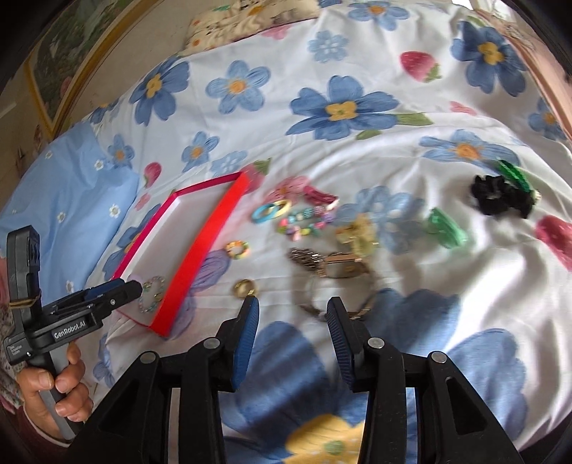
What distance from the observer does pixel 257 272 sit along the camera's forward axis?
0.764 ft

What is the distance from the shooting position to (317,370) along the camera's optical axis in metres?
0.13

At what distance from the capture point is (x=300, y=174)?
34.1cm

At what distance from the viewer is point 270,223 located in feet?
0.95

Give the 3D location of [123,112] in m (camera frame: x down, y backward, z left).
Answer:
(-0.483, -0.519, 0.611)

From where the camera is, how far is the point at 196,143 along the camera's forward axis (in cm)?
57.8

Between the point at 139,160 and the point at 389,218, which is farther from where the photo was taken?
the point at 139,160

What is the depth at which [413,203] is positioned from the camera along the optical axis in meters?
0.22

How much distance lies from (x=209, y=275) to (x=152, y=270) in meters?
0.14

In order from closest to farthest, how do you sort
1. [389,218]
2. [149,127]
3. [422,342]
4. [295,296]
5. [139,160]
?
[422,342] → [295,296] → [389,218] → [149,127] → [139,160]

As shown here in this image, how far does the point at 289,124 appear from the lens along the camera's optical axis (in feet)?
1.66

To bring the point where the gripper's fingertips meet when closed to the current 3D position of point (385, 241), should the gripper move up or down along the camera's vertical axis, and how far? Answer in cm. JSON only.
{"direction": "up", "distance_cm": 4.0}

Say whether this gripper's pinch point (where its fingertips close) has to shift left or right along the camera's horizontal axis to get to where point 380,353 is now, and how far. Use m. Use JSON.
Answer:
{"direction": "right", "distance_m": 0.031}

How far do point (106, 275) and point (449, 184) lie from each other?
0.72 m

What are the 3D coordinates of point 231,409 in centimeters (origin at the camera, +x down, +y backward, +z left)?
(12.3, -12.6, 4.4)

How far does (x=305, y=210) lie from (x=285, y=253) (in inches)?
2.59

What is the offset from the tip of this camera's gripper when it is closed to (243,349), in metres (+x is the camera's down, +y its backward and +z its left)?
(0.005, 0.051, 0.020)

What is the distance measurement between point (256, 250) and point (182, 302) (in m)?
0.11

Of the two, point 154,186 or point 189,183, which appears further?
point 154,186

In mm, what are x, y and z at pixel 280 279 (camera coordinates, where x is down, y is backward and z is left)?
(34, -215, 9)

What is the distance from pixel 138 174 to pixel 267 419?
2.976 feet

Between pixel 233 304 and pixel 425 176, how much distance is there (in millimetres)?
272

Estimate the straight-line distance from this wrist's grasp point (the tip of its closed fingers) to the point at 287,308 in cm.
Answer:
6.1

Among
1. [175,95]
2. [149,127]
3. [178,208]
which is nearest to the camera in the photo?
[178,208]

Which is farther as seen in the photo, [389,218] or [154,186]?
[154,186]

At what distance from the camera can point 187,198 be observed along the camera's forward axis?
1.452ft

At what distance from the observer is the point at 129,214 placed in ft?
1.98
